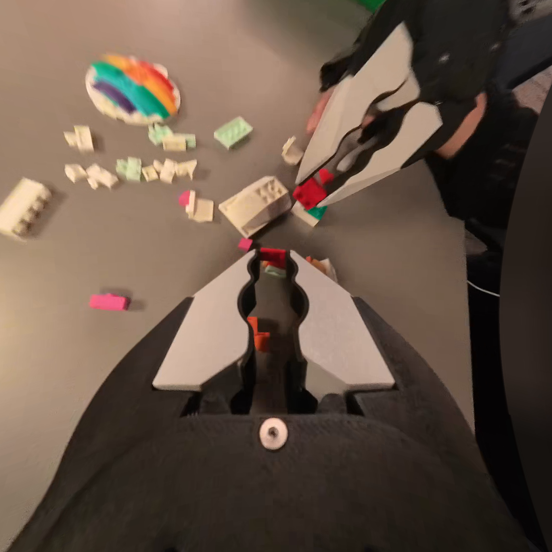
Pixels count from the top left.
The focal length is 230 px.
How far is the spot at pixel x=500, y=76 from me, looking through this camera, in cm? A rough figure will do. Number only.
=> 62
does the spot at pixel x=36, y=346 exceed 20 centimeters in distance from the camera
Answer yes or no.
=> No.
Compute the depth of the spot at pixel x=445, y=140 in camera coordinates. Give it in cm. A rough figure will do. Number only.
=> 17
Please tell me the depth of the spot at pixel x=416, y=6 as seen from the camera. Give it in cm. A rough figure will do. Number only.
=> 13
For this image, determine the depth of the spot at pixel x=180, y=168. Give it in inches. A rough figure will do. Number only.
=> 7
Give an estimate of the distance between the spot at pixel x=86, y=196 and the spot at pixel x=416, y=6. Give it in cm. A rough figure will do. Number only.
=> 23
